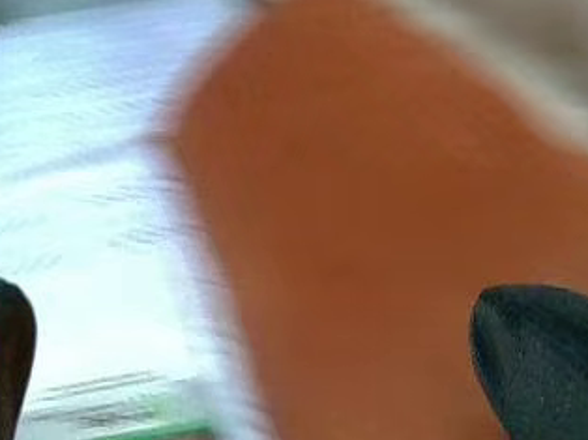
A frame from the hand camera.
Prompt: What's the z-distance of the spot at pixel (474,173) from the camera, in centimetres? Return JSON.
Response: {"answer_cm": 38}

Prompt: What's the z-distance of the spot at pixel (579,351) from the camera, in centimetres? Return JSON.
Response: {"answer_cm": 8}

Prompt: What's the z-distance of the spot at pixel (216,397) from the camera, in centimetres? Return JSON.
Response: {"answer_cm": 47}

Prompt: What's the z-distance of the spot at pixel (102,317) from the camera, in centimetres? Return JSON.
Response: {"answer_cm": 54}

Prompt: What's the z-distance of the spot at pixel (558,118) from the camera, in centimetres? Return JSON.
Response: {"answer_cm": 45}

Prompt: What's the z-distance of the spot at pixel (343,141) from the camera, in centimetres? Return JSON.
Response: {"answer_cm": 45}

